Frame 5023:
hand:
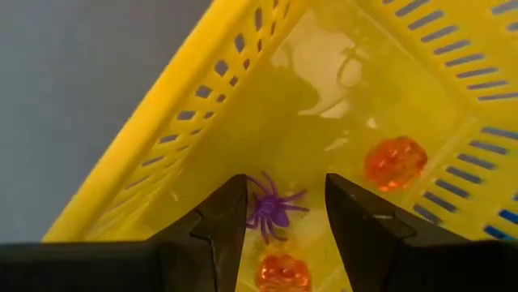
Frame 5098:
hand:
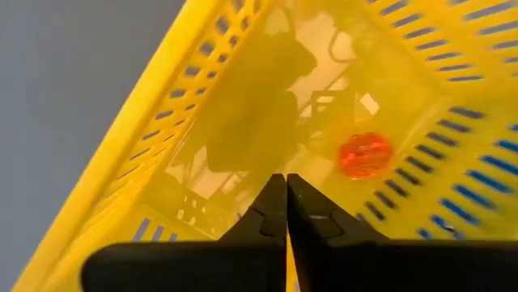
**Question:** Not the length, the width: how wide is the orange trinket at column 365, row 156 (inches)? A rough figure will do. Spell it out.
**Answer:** One inch

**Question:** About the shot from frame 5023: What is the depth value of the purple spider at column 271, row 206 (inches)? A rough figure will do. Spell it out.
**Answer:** Four inches

